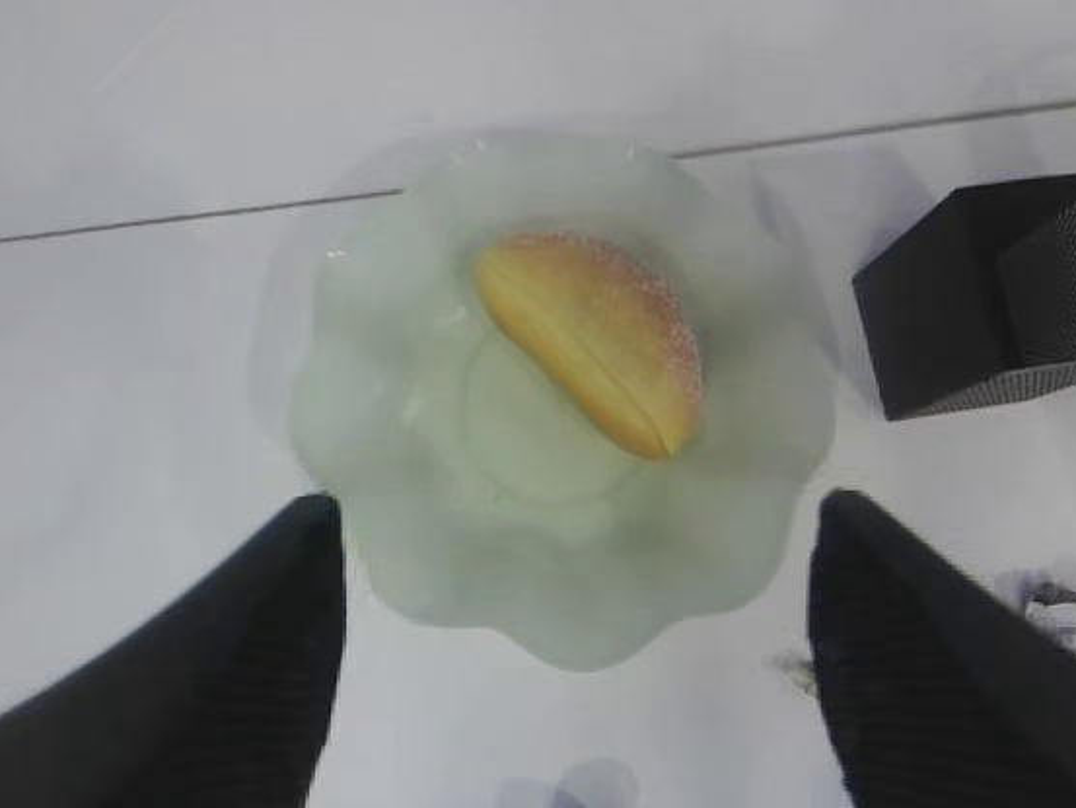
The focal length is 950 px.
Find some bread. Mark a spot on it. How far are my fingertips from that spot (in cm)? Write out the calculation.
Where the fingertips would meet: at (579, 560), depth ~ 12.0 cm
Bread: at (604, 326), depth ~ 39.2 cm
Ahead = object depth - fingertip depth = 39.2 - 12.0 = 27.2 cm
Right of the fingertips ~ 1.5 cm
Down from the fingertips ~ -2.4 cm
Total distance = sqrt(ahead**2 + right**2 + down**2) = sqrt(27.2**2 + 1.5**2 + (-2.4)**2) = 27.3 cm
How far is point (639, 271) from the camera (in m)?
0.406
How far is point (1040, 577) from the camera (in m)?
0.439
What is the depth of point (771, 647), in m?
0.421
